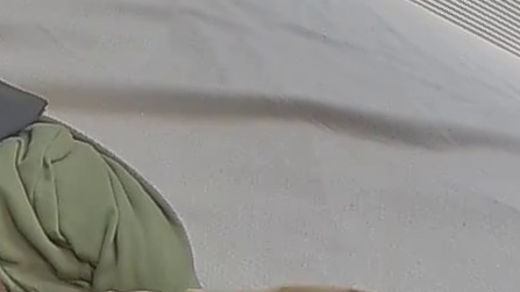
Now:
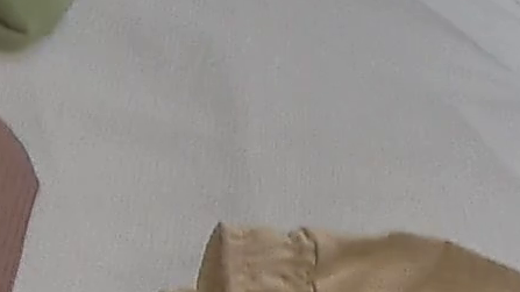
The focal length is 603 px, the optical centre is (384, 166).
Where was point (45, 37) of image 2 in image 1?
out of view
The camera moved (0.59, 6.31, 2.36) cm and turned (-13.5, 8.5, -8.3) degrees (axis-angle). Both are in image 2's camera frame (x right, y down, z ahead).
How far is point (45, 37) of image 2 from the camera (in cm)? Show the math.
Match in image 1: out of view, so can't triangulate
Estimated depth ~ 24.1 cm
